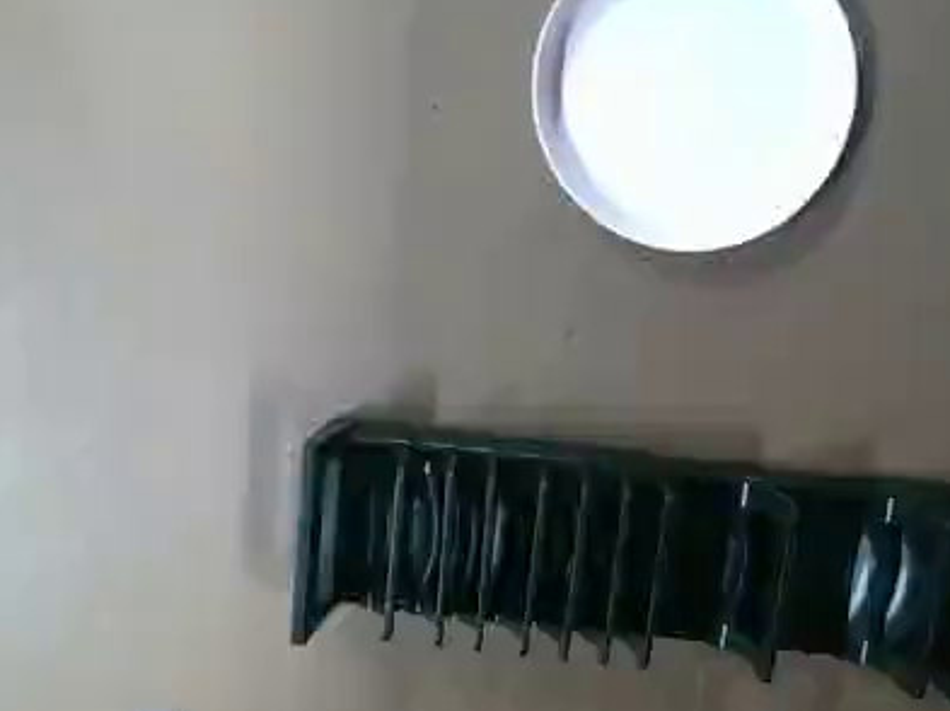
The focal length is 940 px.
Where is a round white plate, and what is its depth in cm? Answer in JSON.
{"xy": [694, 73], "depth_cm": 55.0}
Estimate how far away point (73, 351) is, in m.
0.588
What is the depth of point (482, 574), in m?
0.562
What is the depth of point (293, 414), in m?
0.590
